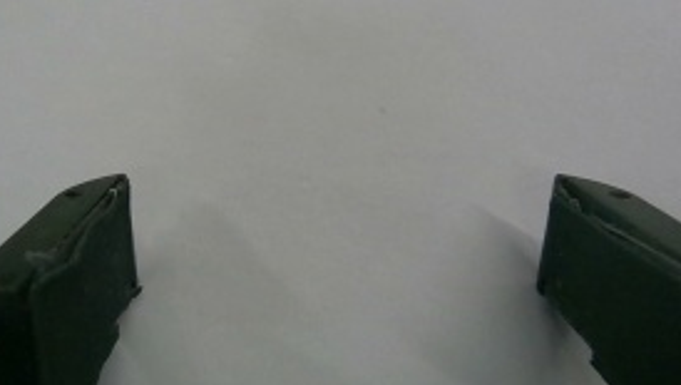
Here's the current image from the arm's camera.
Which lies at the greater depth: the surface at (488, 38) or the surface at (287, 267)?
The farther one is the surface at (488, 38).
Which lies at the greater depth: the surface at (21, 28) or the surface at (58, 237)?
The farther one is the surface at (21, 28).
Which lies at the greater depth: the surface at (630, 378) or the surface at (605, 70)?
The farther one is the surface at (605, 70).
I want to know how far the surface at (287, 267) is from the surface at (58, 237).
Around 5.0 cm.
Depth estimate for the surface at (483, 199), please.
The surface at (483, 199) sits about 11.9 cm away.
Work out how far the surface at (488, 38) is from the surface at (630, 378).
Looks like 9.2 cm.
